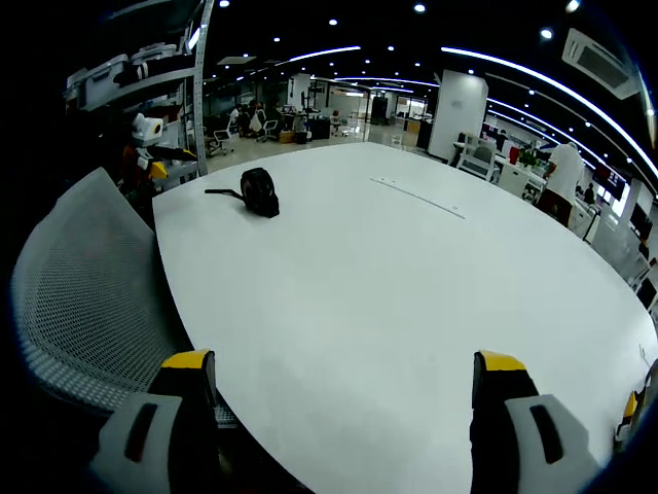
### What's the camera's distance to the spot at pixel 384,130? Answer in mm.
I'd say 5249 millimetres.

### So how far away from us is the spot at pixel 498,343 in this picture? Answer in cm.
About 22.0 centimetres.

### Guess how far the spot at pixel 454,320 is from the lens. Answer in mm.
Depth: 253 millimetres.

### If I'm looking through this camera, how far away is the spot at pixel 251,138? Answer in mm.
I'd estimate 4838 millimetres.

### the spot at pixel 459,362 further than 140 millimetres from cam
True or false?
true

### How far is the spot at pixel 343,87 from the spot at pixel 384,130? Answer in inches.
The distance is about 76.2 inches.

